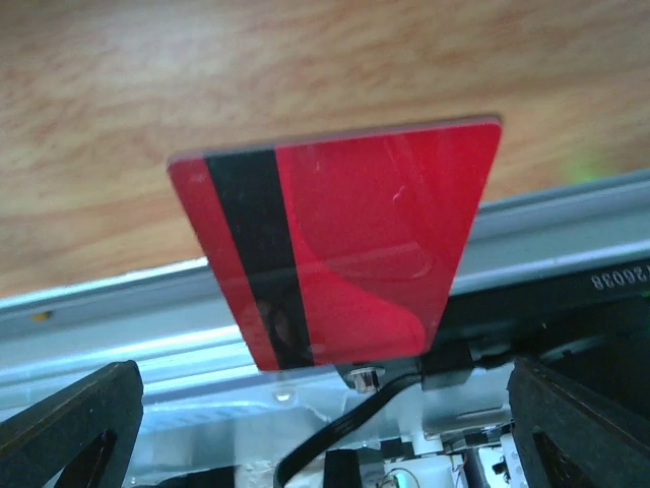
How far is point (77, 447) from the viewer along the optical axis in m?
0.072

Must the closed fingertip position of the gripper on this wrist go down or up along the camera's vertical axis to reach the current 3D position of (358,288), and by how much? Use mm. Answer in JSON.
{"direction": "up", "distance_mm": 23}

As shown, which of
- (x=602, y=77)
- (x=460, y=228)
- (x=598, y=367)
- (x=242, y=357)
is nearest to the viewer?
(x=602, y=77)

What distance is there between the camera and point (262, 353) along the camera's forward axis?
113mm

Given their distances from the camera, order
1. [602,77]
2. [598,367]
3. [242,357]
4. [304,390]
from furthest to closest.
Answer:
[304,390] > [242,357] > [598,367] > [602,77]

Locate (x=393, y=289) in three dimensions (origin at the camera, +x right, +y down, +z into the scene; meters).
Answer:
(0.017, 0.012, 0.096)

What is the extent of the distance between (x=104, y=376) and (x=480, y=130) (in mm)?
85

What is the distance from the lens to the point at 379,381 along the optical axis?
5.86 inches

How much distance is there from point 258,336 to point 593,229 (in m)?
0.101

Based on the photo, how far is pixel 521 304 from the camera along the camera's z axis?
4.64 inches

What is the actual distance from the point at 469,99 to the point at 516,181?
0.091ft

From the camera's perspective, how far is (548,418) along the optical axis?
0.078 metres

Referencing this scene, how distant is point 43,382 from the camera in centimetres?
14.3

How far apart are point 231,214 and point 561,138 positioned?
2.36 inches

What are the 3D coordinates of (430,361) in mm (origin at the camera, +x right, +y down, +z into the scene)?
(38, 42, 139)

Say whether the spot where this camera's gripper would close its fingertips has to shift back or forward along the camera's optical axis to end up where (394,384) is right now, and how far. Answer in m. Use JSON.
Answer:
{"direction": "forward", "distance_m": 0.051}

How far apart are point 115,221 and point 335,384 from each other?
12.8cm

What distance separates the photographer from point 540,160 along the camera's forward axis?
7.5 cm

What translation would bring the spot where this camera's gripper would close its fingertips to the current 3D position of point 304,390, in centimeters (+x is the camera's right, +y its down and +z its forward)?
(-0.9, 3.2, 8.0)

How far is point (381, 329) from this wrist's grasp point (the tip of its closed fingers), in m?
0.030

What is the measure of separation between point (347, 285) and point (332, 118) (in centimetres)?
4.4

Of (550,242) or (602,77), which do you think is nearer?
(602,77)

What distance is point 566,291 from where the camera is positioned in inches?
4.57

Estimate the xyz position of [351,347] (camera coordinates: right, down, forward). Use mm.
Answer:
(9, 31, 118)

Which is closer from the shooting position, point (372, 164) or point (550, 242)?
point (372, 164)

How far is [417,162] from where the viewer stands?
67 mm
